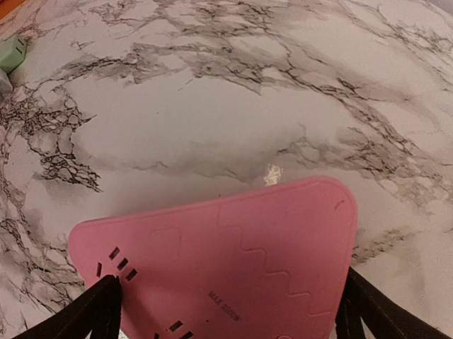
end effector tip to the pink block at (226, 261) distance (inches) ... 1
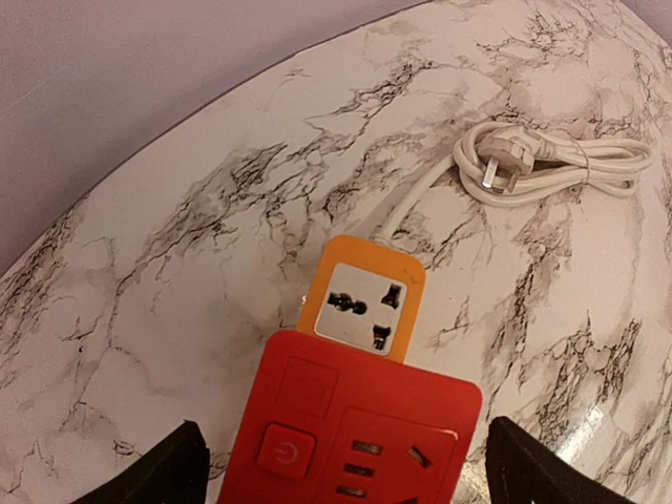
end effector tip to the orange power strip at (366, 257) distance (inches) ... 3
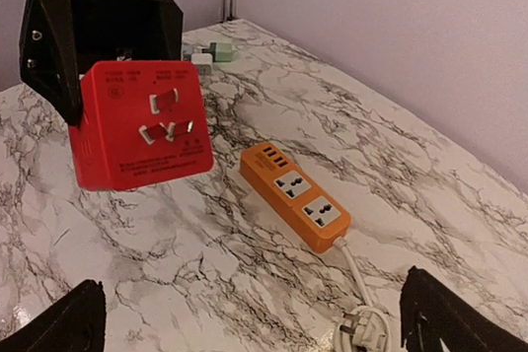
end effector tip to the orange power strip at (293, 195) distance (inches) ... 11
